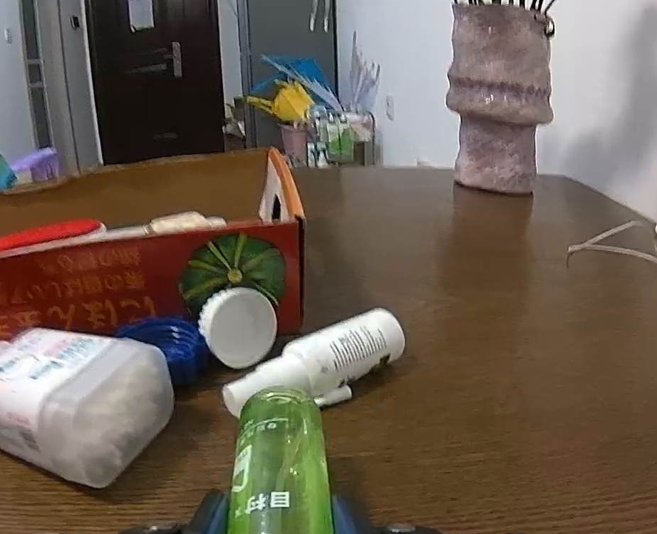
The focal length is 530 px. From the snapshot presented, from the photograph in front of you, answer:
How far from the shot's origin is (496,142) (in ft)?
2.060

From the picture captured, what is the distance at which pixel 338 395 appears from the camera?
24.8 cm

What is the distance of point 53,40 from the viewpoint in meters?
3.607

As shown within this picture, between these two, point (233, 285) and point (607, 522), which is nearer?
point (607, 522)

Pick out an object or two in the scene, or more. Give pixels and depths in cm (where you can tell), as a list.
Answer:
- blue lid [165, 339]
- green bottle [279, 478]: 13.2 cm
- white cap [240, 328]: 27.3 cm
- vase [500, 100]: 59.3 cm
- white spray bottle [336, 356]: 24.8 cm

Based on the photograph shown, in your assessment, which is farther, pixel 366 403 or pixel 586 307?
pixel 586 307

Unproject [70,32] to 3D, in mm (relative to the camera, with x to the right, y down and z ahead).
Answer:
(-2126, -2162, 3919)

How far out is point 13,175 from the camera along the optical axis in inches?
21.05

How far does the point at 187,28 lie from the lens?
4.368 metres

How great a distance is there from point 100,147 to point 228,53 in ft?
4.812

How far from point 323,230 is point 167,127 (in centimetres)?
462.5

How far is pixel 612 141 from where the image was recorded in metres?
0.694

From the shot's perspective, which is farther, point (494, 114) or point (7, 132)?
point (7, 132)

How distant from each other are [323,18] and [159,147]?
2417mm

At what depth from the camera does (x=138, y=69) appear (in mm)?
4426

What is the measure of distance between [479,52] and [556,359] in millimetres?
432

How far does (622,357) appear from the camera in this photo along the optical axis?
293mm

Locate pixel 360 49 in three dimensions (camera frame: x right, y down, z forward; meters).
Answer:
(0.165, -1.046, 2.385)
